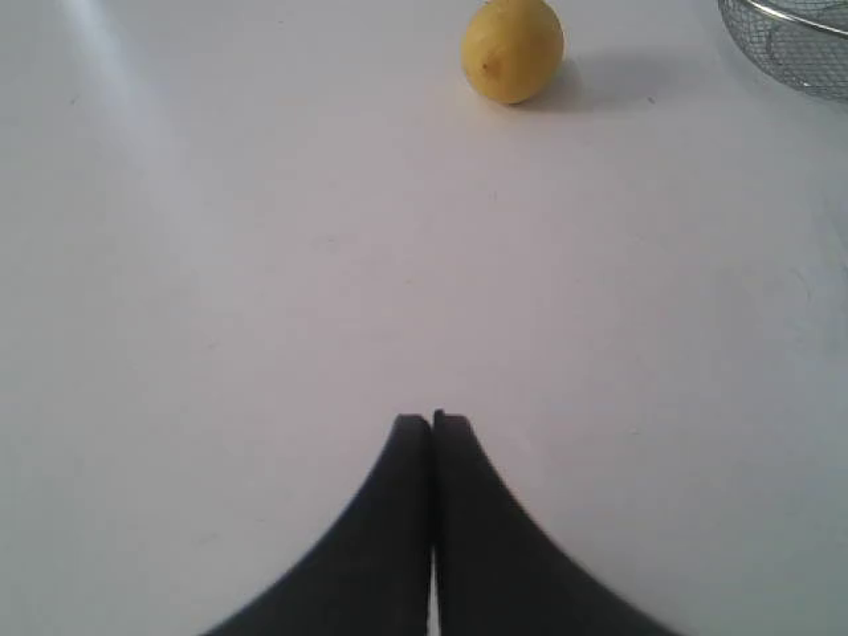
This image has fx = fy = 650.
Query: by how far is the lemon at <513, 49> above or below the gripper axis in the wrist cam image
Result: up: 6.9 cm
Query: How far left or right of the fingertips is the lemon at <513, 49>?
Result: right: 4.7 cm
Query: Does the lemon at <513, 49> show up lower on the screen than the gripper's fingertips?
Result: no
